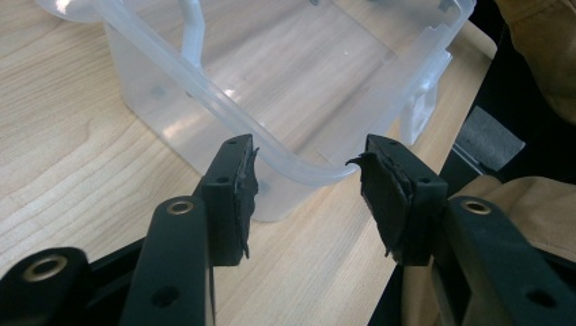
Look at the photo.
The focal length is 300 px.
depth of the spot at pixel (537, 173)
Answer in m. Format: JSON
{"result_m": 0.412}
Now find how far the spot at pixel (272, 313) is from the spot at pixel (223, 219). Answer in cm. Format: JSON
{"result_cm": 15.4}
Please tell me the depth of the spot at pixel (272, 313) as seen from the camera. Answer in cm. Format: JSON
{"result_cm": 20.5}
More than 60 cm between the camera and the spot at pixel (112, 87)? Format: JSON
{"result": false}
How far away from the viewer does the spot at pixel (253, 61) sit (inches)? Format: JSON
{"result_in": 11.9}
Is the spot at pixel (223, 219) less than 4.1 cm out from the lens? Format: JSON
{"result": false}
